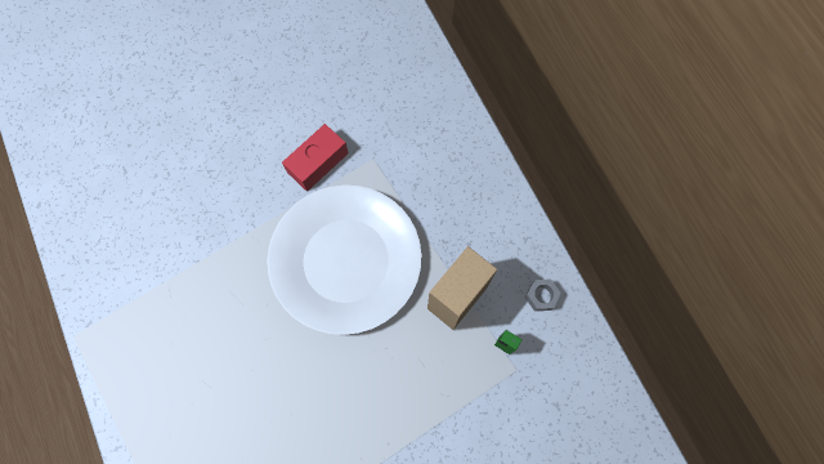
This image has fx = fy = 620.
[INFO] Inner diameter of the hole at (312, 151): 0.017 meters
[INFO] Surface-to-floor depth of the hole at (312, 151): 0.003 meters
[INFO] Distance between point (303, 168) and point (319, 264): 0.112 meters
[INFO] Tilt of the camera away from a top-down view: 17°
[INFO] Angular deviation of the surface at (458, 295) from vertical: 90°
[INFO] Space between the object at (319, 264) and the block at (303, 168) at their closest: 0.012 meters
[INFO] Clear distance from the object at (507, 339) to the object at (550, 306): 0.044 meters
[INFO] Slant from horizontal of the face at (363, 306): 24°
